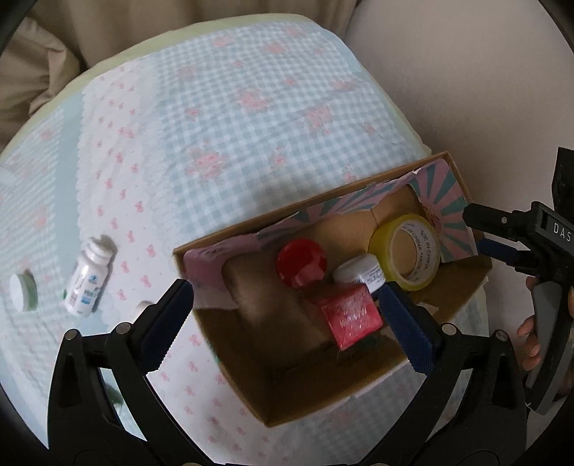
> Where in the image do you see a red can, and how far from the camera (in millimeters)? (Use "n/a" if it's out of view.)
column 301, row 263, 215 millimeters
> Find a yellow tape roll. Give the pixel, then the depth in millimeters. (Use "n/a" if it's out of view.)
column 407, row 251, 275 millimeters
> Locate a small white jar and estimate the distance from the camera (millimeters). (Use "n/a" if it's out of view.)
column 360, row 274, 209 millimeters
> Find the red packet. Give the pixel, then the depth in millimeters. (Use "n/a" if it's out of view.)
column 352, row 318, 150 millimeters
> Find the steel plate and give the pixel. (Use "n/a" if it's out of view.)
n/a
